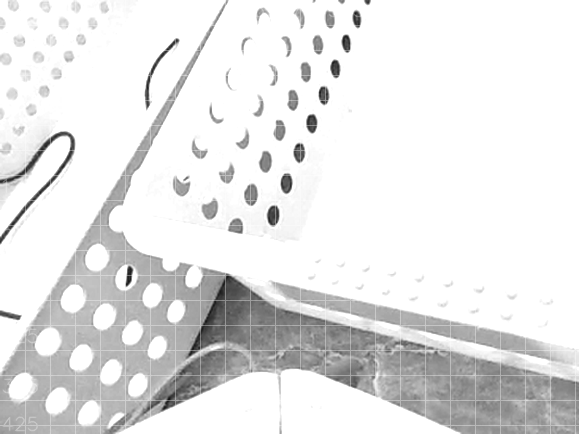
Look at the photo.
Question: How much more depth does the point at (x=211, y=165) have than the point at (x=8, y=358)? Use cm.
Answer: 3.5

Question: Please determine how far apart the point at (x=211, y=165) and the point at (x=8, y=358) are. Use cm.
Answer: 8.6

